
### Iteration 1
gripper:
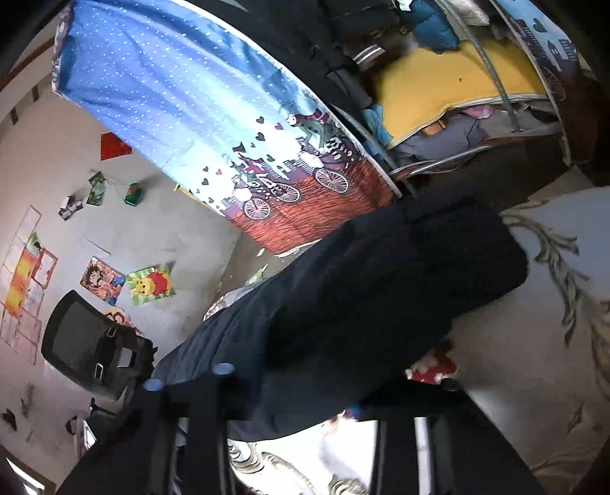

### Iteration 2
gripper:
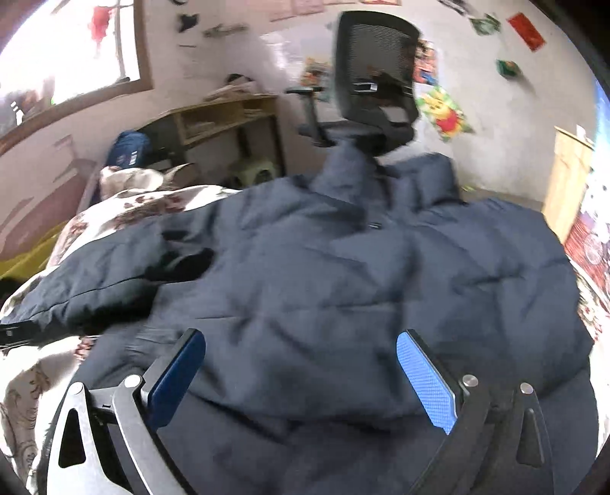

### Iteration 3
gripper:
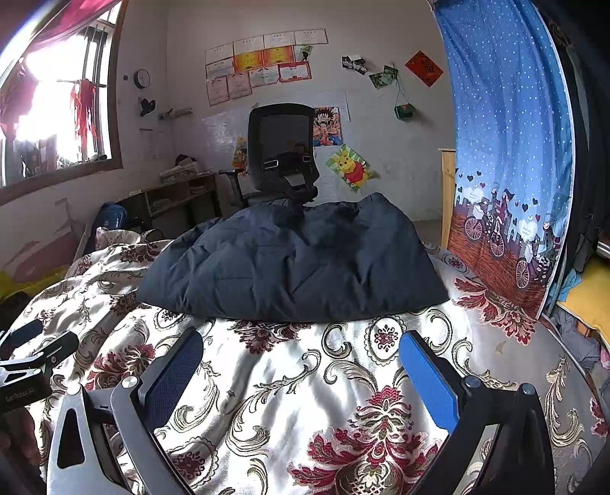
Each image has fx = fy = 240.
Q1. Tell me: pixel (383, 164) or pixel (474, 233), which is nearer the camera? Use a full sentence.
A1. Between pixel (383, 164) and pixel (474, 233), the one more in the foreground is pixel (474, 233).

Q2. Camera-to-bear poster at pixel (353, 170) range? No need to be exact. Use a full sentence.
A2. The distance from the camera to the bear poster at pixel (353, 170) is 1911 millimeters.

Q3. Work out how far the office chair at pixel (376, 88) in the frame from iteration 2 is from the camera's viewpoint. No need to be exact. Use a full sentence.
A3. From where the picture was taken, the office chair at pixel (376, 88) in the frame from iteration 2 is about 643 millimeters away.

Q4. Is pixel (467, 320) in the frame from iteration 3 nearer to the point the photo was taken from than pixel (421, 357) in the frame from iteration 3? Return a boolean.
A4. False

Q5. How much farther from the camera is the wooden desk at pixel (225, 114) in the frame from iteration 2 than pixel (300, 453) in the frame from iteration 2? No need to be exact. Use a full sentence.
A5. The wooden desk at pixel (225, 114) in the frame from iteration 2 is farther from the camera than pixel (300, 453) in the frame from iteration 2 by 833 millimeters.

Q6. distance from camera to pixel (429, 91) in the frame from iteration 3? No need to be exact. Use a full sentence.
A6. The distance between the lens and pixel (429, 91) in the frame from iteration 3 is 1503 millimeters.

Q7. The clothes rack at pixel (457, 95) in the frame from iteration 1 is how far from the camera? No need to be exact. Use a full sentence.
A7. The z-distance from the camera to the clothes rack at pixel (457, 95) in the frame from iteration 1 is 373 millimeters.

